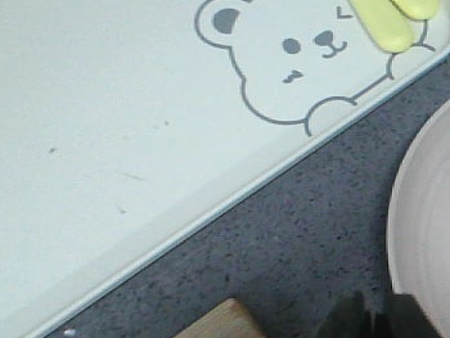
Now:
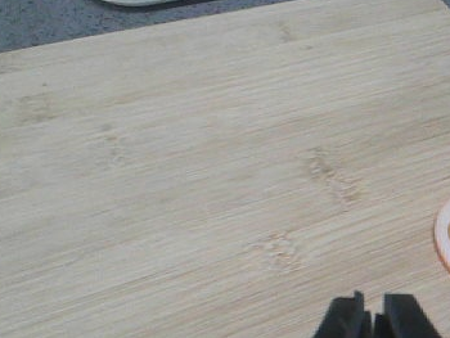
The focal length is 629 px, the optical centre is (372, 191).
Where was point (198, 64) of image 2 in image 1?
out of view
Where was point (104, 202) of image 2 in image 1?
out of view
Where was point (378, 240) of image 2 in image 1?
out of view
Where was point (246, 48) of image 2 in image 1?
out of view
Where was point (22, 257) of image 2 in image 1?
out of view
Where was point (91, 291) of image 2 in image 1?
out of view
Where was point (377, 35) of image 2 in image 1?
out of view
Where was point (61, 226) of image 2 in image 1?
out of view
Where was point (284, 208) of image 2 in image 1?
out of view
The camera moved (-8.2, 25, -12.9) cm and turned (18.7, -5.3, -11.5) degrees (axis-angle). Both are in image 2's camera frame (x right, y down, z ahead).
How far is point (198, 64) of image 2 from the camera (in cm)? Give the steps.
Match in image 1: out of view, so can't triangulate
Depth: about 30.9 cm
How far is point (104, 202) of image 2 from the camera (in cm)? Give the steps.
Match in image 1: out of view, so can't triangulate
Depth: about 24.8 cm
